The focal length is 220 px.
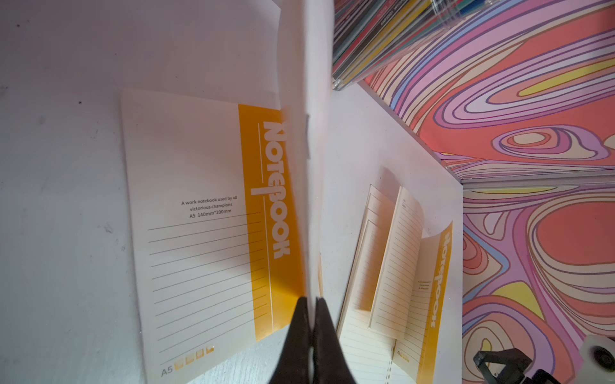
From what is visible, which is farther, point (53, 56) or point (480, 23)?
point (480, 23)

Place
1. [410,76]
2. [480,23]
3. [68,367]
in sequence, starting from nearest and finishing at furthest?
[68,367], [480,23], [410,76]

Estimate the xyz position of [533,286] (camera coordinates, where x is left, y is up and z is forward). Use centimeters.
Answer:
(-65.6, -26.7, 62.6)

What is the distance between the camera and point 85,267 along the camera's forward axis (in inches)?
5.25

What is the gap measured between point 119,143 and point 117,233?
5.7 centimetres

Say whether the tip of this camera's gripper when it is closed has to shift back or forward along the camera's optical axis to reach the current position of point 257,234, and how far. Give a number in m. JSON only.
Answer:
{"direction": "forward", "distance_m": 0.116}

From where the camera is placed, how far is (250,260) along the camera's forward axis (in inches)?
8.09

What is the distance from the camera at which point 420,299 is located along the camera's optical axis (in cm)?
33.3

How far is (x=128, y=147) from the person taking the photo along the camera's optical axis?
0.149 metres

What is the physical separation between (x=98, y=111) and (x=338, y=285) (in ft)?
0.958

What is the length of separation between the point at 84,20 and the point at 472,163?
84.2 centimetres

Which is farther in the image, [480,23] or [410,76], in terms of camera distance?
[410,76]

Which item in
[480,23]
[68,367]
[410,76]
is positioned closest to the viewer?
[68,367]

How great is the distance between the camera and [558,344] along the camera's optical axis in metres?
0.570

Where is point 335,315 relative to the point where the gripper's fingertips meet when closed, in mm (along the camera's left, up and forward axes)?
(-36, -109, 194)

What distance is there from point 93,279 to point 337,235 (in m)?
0.238

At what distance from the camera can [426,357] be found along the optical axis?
270 millimetres

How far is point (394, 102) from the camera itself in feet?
1.444

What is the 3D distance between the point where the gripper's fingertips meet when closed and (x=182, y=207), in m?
0.130

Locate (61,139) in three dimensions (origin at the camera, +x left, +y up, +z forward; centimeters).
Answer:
(14.9, 2.8, 12.9)

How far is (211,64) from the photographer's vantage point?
0.624ft

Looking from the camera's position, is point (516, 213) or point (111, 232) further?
point (516, 213)

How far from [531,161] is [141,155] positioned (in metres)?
0.862

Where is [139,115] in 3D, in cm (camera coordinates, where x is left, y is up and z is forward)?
(12.2, 5.0, 15.4)

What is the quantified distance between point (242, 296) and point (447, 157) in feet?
2.220

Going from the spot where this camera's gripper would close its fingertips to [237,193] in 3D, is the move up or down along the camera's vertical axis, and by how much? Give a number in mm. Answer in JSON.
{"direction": "up", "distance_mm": 47}

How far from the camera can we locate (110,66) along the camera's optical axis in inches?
5.70
